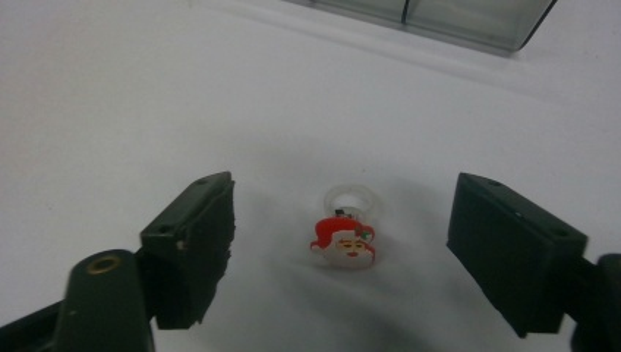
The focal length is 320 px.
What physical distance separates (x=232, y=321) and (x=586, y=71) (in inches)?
8.27

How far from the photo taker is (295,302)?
117 mm

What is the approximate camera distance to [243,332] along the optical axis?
113mm

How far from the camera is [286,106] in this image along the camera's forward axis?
0.161 meters

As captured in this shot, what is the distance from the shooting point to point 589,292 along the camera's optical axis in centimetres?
6.2

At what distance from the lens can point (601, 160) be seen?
5.53 inches

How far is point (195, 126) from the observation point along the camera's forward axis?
6.17 inches

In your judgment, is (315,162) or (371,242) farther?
(315,162)

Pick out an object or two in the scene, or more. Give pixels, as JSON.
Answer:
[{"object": "small Santa-face ring", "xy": [344, 244]}]

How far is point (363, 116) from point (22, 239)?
0.520 ft

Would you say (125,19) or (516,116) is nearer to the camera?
(516,116)

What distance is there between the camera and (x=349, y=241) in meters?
0.114

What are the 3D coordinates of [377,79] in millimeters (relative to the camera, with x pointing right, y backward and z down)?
(35, -167, -50)

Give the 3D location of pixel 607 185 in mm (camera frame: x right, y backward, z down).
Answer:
(127, -135, 4)

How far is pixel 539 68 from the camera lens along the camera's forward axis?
16.8 cm

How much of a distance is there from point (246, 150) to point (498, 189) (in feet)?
0.342

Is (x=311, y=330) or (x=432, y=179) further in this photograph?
(x=432, y=179)

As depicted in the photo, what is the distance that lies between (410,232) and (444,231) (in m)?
0.014
